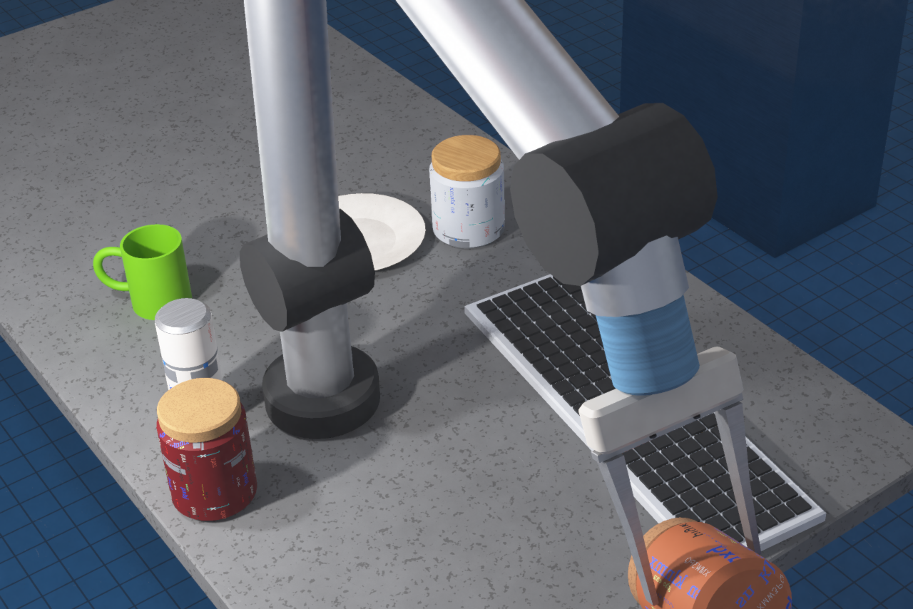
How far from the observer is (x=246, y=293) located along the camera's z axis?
1.70 metres

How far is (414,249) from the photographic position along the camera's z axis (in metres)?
1.73

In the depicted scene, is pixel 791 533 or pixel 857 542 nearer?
pixel 791 533

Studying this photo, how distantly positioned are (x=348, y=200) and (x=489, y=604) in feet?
2.06

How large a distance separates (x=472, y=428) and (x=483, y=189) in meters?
0.31

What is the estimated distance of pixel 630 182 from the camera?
3.033 feet

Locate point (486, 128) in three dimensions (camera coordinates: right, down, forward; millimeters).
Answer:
(67, -401, 3525)

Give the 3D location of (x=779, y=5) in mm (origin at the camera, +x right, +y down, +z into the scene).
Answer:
(584, -541, 2797)

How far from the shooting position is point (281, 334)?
147.7 centimetres

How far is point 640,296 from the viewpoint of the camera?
956mm

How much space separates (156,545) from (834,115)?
1.50m

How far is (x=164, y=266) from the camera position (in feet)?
5.34

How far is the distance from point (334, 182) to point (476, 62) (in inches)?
15.96

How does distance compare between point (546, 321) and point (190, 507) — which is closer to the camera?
point (190, 507)

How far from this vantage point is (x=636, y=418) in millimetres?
994

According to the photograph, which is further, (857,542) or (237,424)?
(857,542)

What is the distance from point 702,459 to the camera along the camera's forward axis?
1442 millimetres
